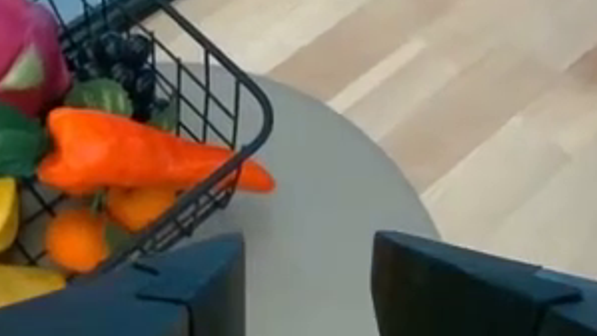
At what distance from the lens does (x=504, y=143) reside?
45.8 cm

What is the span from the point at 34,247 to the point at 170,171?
13.2 cm

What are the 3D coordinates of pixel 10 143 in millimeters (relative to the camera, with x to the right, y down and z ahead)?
(-138, -12, 300)

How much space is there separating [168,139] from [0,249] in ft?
0.428

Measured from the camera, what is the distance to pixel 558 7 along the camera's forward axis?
0.514m

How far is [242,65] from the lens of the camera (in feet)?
1.562

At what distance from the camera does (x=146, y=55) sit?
37.1 cm

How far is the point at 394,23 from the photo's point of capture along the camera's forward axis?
0.500 metres

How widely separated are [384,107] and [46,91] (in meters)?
0.234

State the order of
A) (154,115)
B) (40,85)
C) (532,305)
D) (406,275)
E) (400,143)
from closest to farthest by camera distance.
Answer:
(532,305), (406,275), (40,85), (154,115), (400,143)

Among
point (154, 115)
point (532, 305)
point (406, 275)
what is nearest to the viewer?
point (532, 305)

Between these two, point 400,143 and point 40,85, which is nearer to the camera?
point 40,85

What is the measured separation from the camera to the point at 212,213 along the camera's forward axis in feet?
1.364

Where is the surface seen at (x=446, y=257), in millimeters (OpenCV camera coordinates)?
(18, 11, 83)

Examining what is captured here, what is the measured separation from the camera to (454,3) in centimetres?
51.2

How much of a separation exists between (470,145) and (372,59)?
9.5 cm

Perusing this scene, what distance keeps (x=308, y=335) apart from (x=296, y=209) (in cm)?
8.2

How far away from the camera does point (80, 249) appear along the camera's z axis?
37.0 centimetres

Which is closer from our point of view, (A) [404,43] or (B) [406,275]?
(B) [406,275]

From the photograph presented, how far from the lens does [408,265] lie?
9.1cm

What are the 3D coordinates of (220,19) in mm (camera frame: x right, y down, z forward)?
(-61, -115, 494)

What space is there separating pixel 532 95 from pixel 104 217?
1.015 feet

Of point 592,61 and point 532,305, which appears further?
point 592,61
